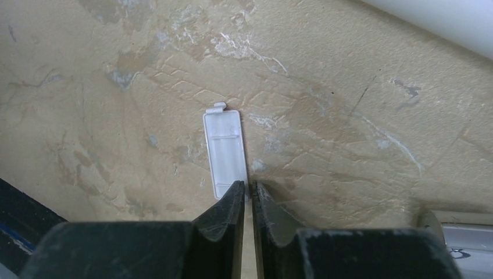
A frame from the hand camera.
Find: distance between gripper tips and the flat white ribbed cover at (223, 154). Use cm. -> Measured from the fingertips, the flat white ribbed cover at (223, 154) is 2.5 cm away.
